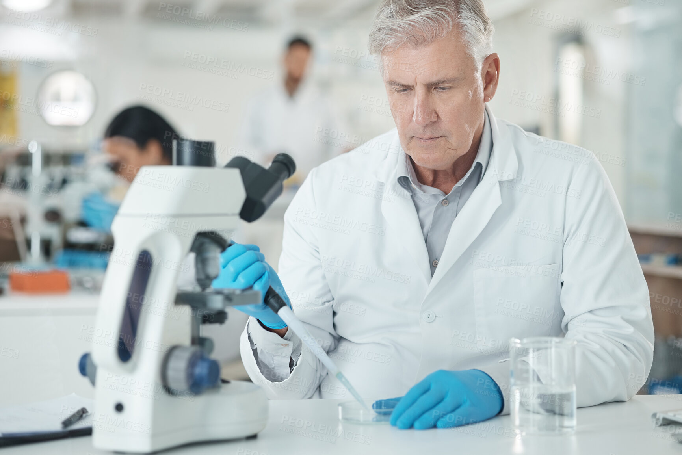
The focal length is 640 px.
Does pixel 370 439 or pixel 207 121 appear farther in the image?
pixel 207 121

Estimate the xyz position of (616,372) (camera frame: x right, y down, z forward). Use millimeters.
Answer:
(476, 251, 1107)

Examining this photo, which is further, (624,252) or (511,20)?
(511,20)

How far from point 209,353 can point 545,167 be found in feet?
2.99

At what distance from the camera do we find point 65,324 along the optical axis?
203cm

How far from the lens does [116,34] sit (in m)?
6.72

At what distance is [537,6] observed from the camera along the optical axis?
249 inches

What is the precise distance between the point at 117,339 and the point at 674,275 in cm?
310

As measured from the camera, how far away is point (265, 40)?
275 inches

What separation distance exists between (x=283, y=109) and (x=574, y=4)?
109 inches

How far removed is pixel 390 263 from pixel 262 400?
0.59m

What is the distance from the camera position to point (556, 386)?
2.98ft

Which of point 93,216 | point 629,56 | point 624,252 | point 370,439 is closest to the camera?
point 370,439

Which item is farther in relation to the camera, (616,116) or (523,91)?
(523,91)

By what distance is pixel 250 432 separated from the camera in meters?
0.89

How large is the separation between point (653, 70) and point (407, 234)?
11.6 feet

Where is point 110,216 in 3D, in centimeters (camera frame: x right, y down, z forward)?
(-98, -5, 273)

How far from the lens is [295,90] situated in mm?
5477

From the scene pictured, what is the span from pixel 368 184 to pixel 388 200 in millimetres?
82

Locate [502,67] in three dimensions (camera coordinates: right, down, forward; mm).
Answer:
(1696, -1679, 6715)

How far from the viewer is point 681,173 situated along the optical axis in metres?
4.00

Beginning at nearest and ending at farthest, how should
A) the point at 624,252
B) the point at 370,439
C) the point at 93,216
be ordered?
1. the point at 370,439
2. the point at 624,252
3. the point at 93,216

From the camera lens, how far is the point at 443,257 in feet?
4.43
